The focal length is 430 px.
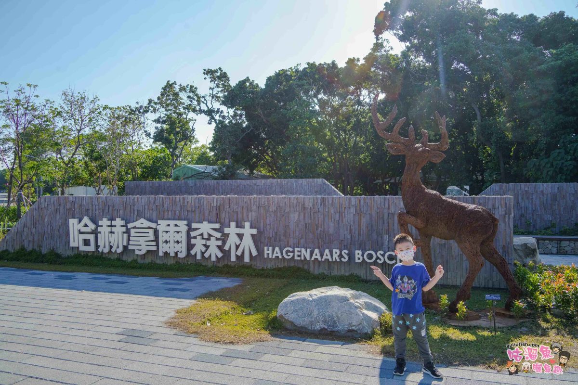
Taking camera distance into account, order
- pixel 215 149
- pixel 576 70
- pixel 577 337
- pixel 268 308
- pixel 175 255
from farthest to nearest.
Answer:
pixel 215 149, pixel 576 70, pixel 175 255, pixel 268 308, pixel 577 337

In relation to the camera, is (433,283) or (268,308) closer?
(433,283)

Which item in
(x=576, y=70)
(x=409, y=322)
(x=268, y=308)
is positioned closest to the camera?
(x=409, y=322)

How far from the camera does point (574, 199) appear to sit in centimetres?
1348

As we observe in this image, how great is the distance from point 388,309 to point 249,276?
3488 millimetres

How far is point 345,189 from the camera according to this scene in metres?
24.8

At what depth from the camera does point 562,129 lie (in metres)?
17.3

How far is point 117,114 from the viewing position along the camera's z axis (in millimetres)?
21812

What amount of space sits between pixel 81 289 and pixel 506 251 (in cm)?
772

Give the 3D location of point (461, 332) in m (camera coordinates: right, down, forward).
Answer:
(2.11, 1.72, 5.23)

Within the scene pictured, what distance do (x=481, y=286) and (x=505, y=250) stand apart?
0.77 metres

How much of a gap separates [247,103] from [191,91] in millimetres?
3701

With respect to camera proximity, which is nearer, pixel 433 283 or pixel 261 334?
pixel 433 283

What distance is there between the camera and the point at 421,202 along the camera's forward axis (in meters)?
6.36

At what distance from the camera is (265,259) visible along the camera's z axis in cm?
905

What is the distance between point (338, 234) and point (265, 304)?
2.43m

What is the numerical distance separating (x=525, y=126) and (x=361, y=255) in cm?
1451

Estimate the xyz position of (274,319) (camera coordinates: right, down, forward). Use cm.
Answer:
(-20, 169, 567)

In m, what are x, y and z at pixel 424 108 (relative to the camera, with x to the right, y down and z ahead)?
(6.08, -3.79, 19.16)

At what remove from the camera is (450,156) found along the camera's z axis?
22.6 m

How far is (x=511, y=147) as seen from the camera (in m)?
20.2

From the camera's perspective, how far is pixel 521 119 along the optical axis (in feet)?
61.9
